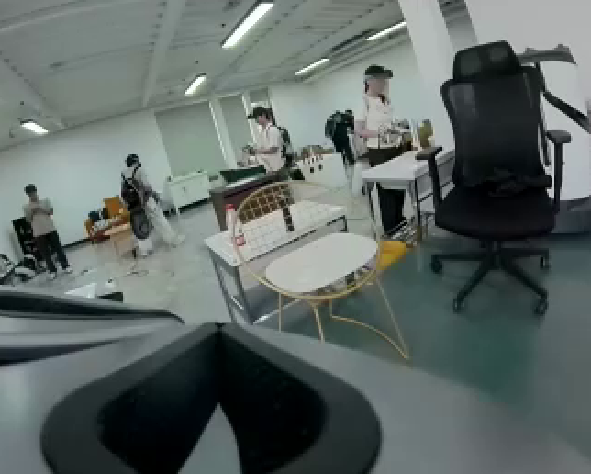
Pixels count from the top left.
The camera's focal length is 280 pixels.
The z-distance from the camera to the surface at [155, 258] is 11 ft.
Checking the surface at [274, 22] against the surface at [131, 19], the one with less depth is the surface at [131, 19].
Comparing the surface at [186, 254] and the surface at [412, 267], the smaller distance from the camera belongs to the surface at [412, 267].
